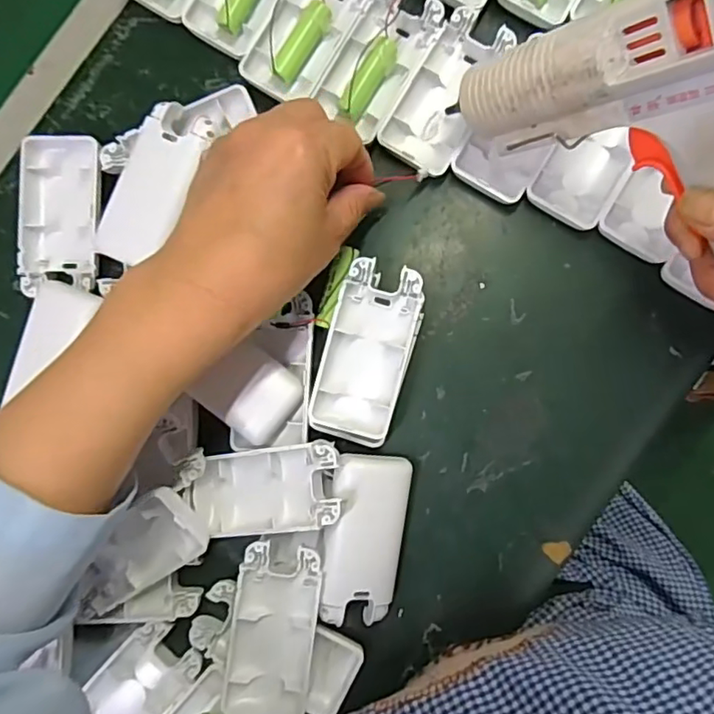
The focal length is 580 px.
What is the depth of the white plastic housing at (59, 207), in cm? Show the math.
Endpoints: (38, 136), (33, 297)
True size ≈ 9.6 cm
Size in the image = √((38 - 33)² + (297 - 136)²) = 161 px
Depth = focal length × true size / size in the image = 580 × 9.6 / 161 = 34.6 cm
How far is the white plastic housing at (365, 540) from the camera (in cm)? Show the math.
Endpoints: (368, 455), (340, 626)
True size ≈ 9.8 cm
Size in the image = √((368 - 340)² + (626 - 455)²) = 173 px
Depth = focal length × true size / size in the image = 580 × 9.8 / 173 = 32.9 cm
